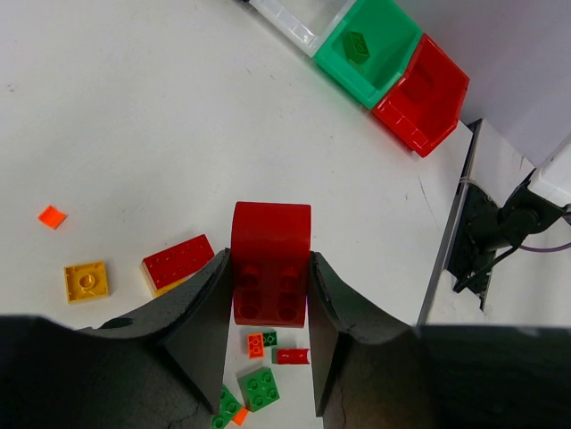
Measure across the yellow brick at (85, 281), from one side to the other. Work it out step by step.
Actual size ≈ 3.1 cm
Edge pixels: (83, 265), (88, 298)
Size in pixels = sqrt((88 - 83)^2 + (298 - 265)^2) = 33 px
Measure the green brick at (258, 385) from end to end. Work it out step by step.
Actual size ≈ 3.3 cm
Edge pixels: (254, 373), (265, 406)
Size in pixels = sqrt((265 - 254)^2 + (406 - 373)^2) = 35 px
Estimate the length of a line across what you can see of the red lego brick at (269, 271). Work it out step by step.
Actual size ≈ 5.3 cm
Edge pixels: (267, 325), (272, 204)
Size in pixels = sqrt((272 - 267)^2 + (325 - 204)^2) = 121 px
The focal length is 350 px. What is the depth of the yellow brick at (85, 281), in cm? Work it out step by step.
Depth = focal length * actual size / size in pixels = 350 * 3.1 / 33 = 32.9 cm
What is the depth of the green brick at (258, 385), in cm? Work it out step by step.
Depth = focal length * actual size / size in pixels = 350 * 3.3 / 35 = 33.0 cm
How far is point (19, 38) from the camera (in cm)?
36.4
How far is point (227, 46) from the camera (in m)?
0.49
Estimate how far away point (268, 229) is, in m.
0.14
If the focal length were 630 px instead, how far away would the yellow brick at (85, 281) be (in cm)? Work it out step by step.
Depth = focal length * actual size / size in pixels = 630 * 3.1 / 33 = 59.2 cm
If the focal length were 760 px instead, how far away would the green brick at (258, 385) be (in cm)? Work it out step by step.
Depth = focal length * actual size / size in pixels = 760 * 3.3 / 35 = 71.7 cm
